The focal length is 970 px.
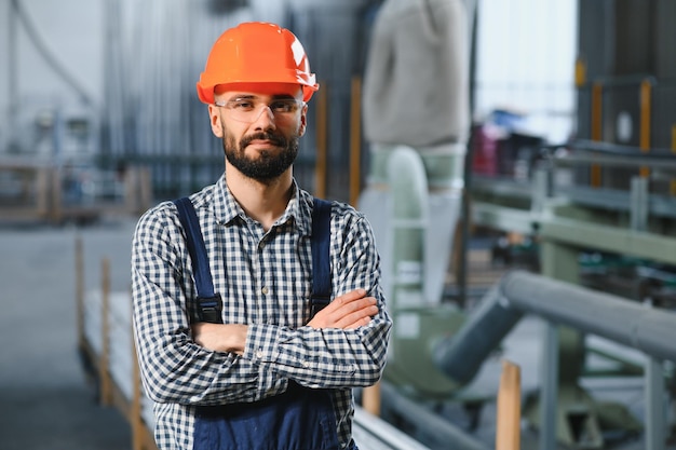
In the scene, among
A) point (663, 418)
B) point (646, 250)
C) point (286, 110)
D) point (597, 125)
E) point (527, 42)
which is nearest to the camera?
point (286, 110)

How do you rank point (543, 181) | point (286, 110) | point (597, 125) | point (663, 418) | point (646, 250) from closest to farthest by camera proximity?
point (286, 110), point (663, 418), point (646, 250), point (543, 181), point (597, 125)

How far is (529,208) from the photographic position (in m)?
6.96

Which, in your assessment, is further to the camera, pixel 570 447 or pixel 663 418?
pixel 570 447

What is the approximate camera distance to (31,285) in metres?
9.72

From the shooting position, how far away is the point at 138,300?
5.91 ft

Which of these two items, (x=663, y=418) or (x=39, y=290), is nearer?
(x=663, y=418)

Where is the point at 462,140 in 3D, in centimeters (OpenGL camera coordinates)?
(77, 52, -600)

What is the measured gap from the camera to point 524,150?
43.5ft

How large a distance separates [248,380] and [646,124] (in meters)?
7.38

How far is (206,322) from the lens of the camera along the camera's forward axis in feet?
5.93

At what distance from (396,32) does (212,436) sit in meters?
4.74

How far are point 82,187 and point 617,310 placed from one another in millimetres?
12835

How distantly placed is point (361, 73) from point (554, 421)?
13664mm

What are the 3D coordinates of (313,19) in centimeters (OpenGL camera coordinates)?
(-44, 374, -1767)

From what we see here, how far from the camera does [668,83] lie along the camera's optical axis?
818 centimetres

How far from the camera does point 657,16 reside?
9.47m

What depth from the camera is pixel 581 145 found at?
5.61 m

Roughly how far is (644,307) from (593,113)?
19.3 ft

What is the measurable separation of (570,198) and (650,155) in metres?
0.75

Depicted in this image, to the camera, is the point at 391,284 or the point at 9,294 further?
the point at 9,294

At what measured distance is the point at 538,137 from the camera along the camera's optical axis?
13227 mm

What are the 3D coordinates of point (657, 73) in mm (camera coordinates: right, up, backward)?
(3165, 1499, -9617)
